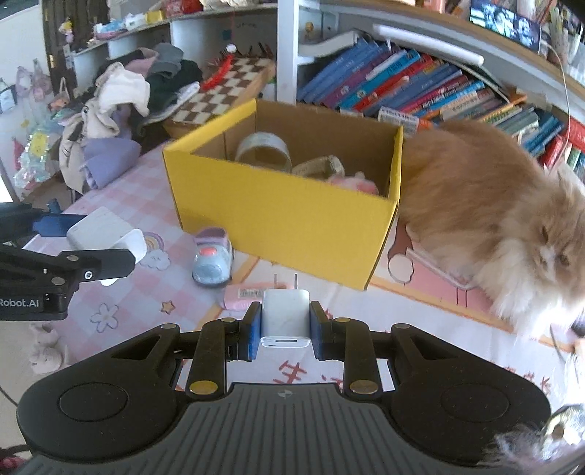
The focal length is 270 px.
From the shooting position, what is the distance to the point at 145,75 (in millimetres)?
504

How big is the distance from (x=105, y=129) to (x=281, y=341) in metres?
0.572

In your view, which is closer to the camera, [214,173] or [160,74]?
[214,173]

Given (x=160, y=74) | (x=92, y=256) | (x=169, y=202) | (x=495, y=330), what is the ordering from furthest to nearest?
(x=160, y=74), (x=169, y=202), (x=495, y=330), (x=92, y=256)

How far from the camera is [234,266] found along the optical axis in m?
0.302

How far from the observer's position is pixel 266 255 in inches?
11.88

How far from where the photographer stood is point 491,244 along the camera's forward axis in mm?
261

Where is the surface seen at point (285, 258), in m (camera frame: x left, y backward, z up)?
(-0.003, -0.293, -0.017)

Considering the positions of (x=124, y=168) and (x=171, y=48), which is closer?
(x=124, y=168)

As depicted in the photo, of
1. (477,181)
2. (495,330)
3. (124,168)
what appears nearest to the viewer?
(495,330)

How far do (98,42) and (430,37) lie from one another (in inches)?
46.24

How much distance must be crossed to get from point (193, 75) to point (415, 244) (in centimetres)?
67.1

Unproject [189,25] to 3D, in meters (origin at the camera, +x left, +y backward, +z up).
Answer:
(0.292, -0.614, 0.682)

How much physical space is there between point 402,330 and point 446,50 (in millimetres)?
499

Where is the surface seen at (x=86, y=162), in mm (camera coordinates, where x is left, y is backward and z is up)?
(364, -396, 150)

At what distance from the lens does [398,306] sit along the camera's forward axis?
0.268 metres

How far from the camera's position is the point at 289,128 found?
405mm

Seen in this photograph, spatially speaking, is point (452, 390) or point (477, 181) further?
point (477, 181)

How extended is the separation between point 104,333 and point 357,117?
42.0cm

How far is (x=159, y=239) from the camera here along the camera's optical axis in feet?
1.081

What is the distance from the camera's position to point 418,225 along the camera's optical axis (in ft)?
1.101

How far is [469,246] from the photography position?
28.3 cm

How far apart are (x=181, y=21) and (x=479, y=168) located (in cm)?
85.9
